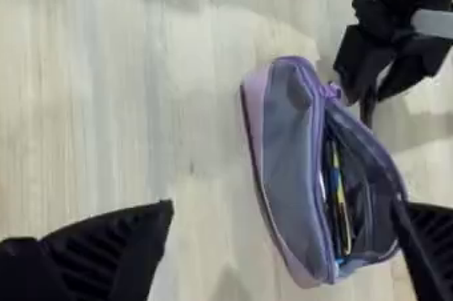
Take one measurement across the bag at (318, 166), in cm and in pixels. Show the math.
True size ≈ 21.4 cm
Edges: (273, 62), (362, 266)
Size in the image = √((362 - 273)² + (266 - 62)²) = 223 px
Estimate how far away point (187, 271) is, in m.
0.45
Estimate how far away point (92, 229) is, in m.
0.15
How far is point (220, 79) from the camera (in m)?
0.49
